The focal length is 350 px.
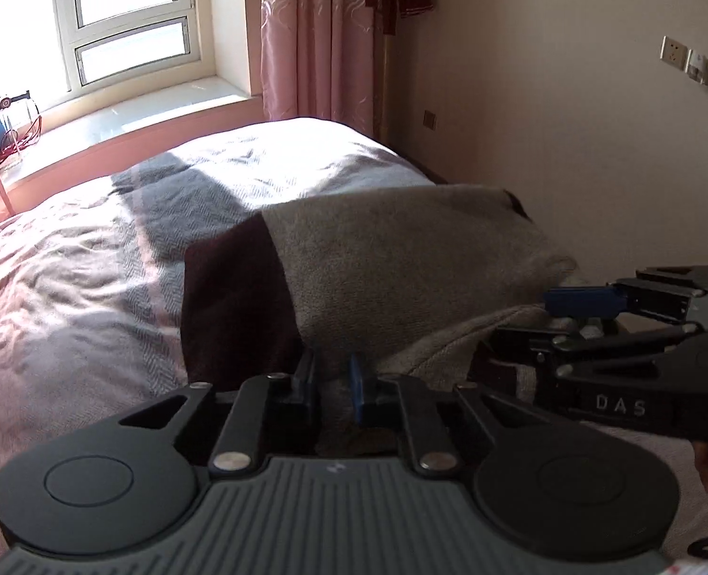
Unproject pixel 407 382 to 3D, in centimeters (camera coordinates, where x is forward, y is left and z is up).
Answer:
(10.1, -1.6, -2.8)

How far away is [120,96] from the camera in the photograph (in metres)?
1.462

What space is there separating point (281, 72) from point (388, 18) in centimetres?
57.4

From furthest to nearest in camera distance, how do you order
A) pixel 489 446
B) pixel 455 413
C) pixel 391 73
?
pixel 391 73
pixel 455 413
pixel 489 446

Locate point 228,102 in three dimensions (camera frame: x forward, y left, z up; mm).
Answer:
(1318, 536, 799)

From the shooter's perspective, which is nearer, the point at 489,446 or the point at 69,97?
the point at 489,446

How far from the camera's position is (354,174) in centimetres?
64.8

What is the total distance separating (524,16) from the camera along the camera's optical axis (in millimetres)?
907

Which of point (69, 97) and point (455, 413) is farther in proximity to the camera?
point (69, 97)

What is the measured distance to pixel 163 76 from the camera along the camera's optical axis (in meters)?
1.545

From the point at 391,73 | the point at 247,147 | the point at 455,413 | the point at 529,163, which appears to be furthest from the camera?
the point at 391,73

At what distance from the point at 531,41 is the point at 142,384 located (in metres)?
1.491

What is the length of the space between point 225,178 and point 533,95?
3.757 feet

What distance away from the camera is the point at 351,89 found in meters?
1.468

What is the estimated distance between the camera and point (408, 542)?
0.142 ft

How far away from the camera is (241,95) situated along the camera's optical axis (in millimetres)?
1384

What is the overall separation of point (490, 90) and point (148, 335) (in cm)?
146.4

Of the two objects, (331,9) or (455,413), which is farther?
(331,9)

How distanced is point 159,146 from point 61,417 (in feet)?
4.229

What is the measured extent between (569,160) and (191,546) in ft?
4.644

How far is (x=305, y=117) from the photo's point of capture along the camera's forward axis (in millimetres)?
1417

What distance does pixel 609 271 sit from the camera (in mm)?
1087

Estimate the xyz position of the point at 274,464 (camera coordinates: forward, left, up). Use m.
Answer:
(0.061, 0.015, -0.034)
